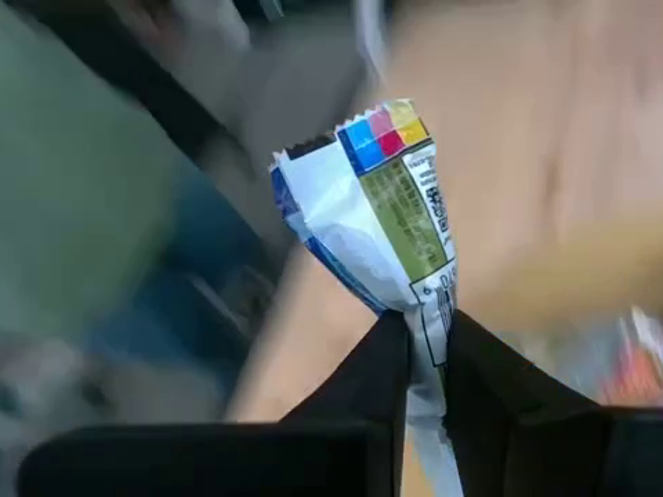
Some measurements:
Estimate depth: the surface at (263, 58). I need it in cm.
about 265.5cm
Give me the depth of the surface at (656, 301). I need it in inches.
about 10.9in
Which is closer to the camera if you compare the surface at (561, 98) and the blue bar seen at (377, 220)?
the blue bar seen at (377, 220)
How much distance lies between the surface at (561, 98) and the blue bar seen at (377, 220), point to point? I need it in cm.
about 39.3cm
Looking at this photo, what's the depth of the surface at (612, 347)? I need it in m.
about 0.278m
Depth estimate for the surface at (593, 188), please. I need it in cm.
about 34.1cm
